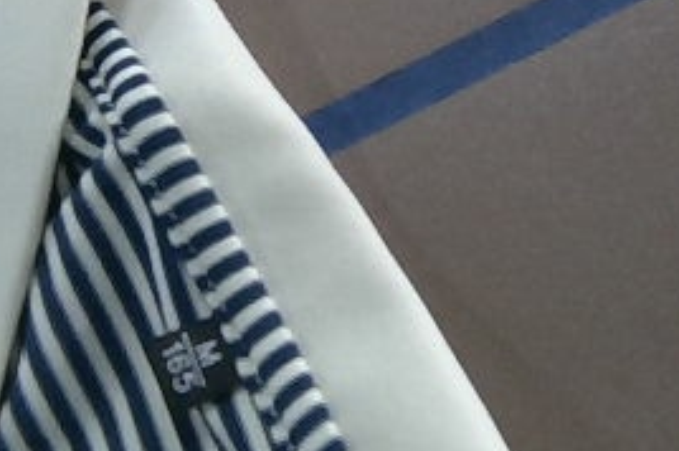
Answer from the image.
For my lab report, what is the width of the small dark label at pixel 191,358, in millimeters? 13 millimetres.
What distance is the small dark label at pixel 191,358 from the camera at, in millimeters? 195 millimetres.
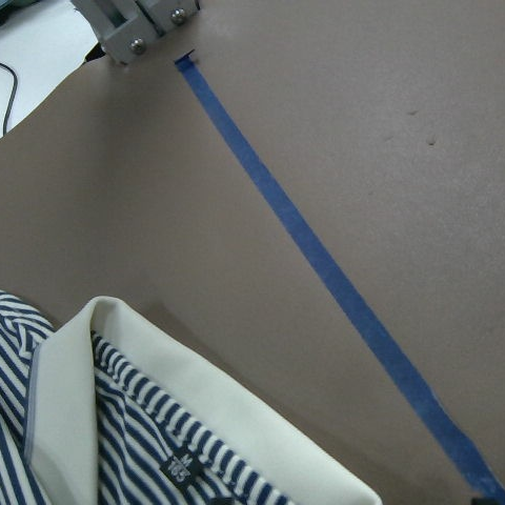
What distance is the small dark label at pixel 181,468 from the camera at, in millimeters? 196 millimetres.
